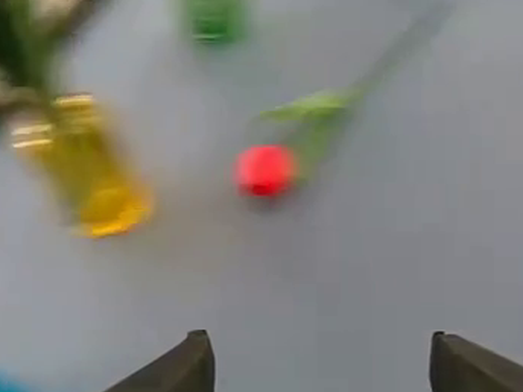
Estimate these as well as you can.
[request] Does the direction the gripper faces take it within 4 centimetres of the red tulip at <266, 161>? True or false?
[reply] true
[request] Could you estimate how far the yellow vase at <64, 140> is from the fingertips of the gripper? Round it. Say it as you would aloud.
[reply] twenty-eight centimetres
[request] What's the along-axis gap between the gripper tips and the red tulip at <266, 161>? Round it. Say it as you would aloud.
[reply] twenty-nine centimetres
